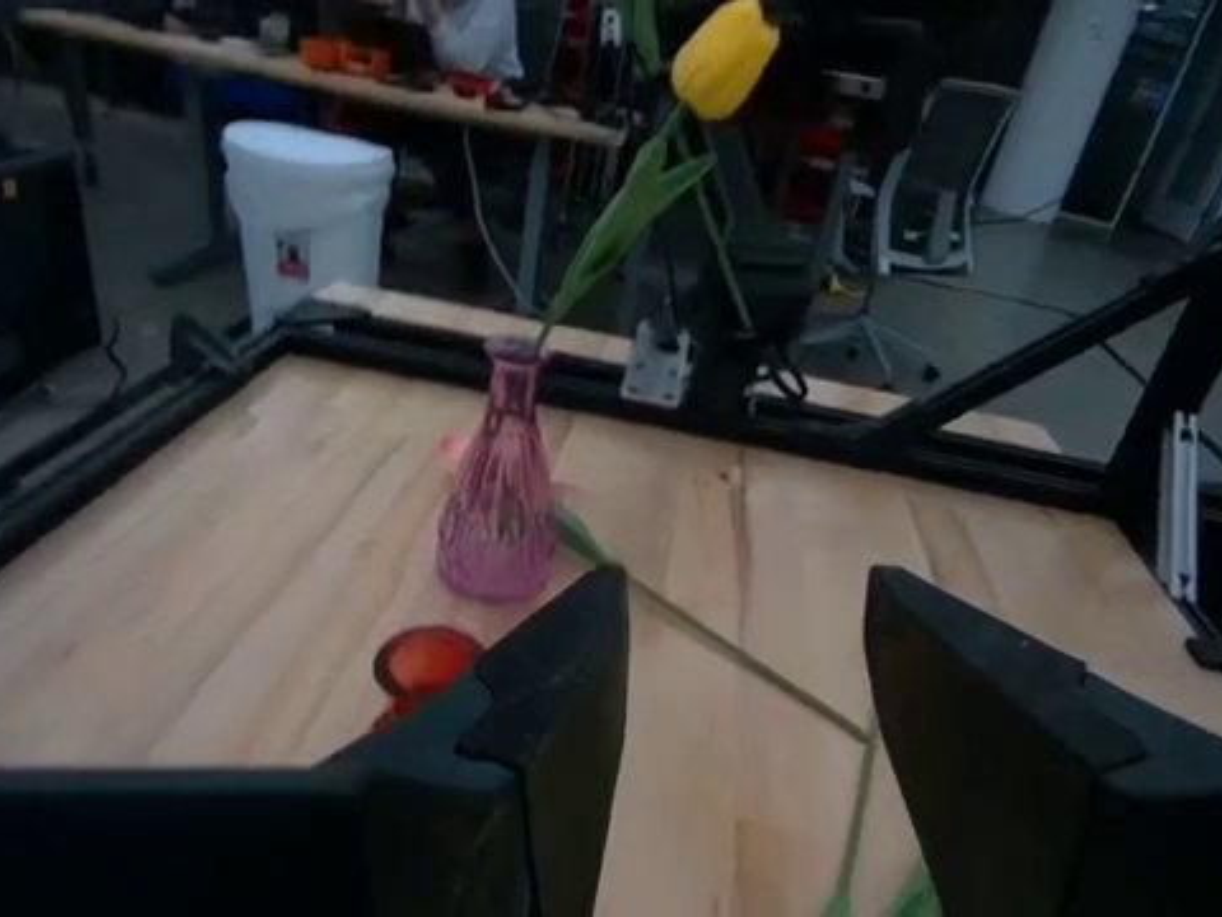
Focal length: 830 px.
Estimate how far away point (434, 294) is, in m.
2.970
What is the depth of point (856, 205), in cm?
305.0
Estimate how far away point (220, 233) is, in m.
3.021
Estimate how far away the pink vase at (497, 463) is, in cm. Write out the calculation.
True size ≈ 14.8 cm
Opposite edges: (497, 340), (497, 599)
Size in the image = 599 - 340 = 259 px
Distance = focal length · true size / size in the image = 830 · 14.8 / 259 = 47.4 cm
